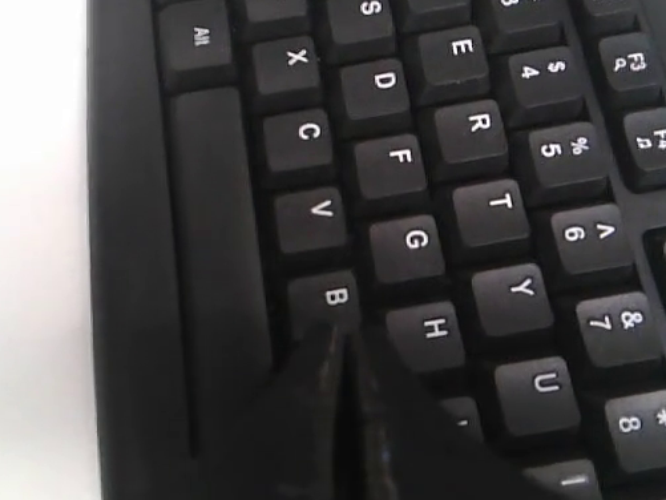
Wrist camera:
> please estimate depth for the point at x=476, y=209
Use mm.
140 mm.
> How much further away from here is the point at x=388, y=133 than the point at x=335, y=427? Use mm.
62 mm.
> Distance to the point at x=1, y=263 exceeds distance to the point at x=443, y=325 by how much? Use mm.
25 mm.
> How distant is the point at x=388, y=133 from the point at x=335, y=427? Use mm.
80 mm.
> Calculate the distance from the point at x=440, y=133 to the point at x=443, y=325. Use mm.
42 mm.
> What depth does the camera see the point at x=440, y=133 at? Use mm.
145 mm.
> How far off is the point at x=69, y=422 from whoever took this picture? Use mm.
149 mm.
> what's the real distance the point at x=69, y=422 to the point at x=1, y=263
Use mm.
42 mm.
